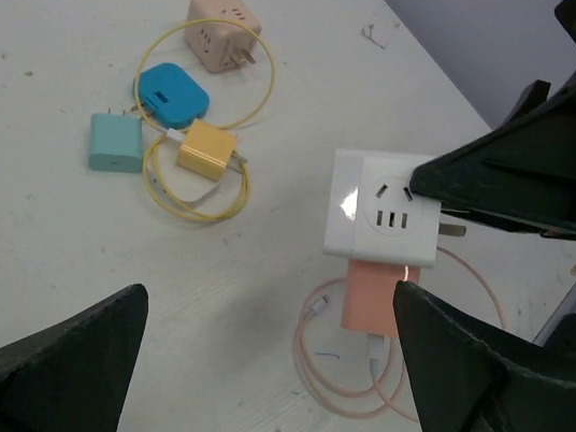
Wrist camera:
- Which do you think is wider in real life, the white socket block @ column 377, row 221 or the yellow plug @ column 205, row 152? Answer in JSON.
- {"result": "white socket block"}
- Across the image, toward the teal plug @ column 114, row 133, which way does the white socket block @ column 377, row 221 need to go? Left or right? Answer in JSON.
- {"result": "left"}
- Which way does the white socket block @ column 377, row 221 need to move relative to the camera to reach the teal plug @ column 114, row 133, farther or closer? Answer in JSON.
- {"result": "farther"}
